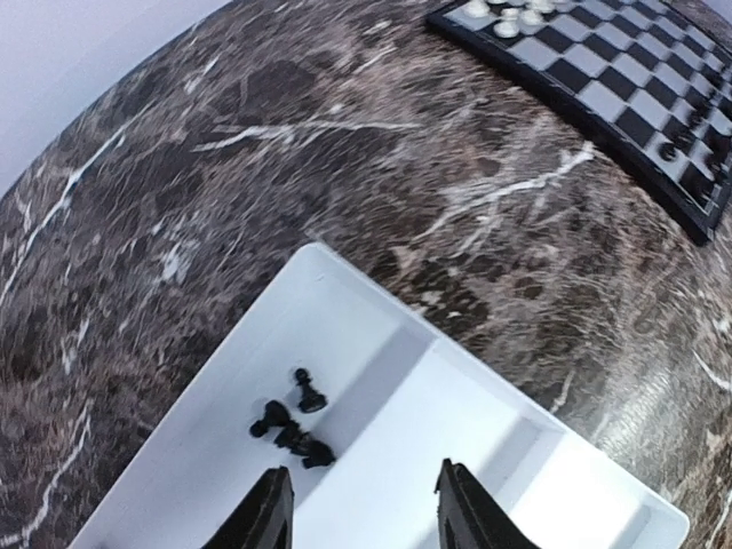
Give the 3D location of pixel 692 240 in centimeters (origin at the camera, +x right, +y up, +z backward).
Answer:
(23.9, 2.5, -20.8)

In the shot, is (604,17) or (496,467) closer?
(496,467)

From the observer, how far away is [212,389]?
0.655 feet

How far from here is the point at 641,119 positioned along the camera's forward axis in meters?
0.22

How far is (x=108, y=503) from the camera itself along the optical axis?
16.7 centimetres

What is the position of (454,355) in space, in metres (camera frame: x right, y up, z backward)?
(0.047, -0.038, -0.184)

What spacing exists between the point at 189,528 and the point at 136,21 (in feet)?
1.51

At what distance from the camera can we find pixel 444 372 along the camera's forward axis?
20.3 cm

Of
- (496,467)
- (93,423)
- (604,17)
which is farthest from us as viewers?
(604,17)

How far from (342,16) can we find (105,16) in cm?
24.7

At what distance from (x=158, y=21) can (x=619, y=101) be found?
452 millimetres

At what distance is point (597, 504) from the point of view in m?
0.17

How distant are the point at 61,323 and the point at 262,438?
0.617ft

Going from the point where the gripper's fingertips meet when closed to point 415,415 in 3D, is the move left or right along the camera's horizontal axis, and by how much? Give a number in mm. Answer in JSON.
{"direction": "right", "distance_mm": 29}

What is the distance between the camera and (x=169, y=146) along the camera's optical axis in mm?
278

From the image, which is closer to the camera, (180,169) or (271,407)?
(271,407)

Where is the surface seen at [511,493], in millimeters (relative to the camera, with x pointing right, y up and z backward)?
(83, -116, -177)

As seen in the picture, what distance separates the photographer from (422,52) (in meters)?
0.28

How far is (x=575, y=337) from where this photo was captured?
20.1cm

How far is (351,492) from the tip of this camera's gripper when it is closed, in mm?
113

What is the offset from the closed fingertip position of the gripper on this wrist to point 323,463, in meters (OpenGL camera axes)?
(-0.020, -0.045, -0.097)

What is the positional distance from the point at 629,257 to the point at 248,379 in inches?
9.73

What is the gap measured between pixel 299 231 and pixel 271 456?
13.5cm

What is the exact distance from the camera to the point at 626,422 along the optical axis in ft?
0.59

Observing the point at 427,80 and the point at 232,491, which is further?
the point at 427,80

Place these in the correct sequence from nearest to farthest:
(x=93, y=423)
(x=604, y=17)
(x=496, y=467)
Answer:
(x=496, y=467) < (x=93, y=423) < (x=604, y=17)

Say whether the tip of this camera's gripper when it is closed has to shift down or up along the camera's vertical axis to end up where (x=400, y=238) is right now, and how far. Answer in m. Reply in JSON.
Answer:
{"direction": "up", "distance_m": 0.076}
